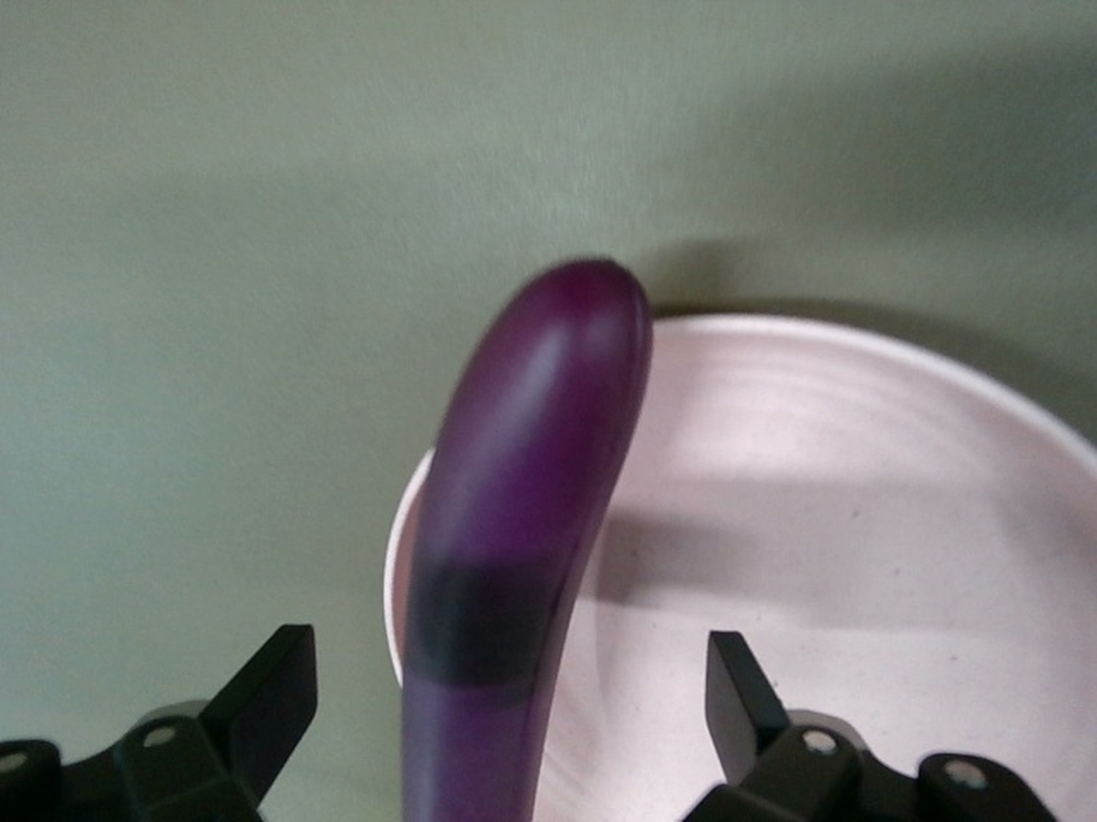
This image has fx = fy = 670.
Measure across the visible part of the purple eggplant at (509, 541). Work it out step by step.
True span ≈ 3.5 cm
Edge pixels: (418, 517), (587, 562)
Span in the image = sqrt((587 - 418)^2 + (562 - 517)^2) = 175 px
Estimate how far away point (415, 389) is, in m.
0.199
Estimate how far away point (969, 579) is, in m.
0.159
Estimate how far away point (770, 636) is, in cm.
18.2
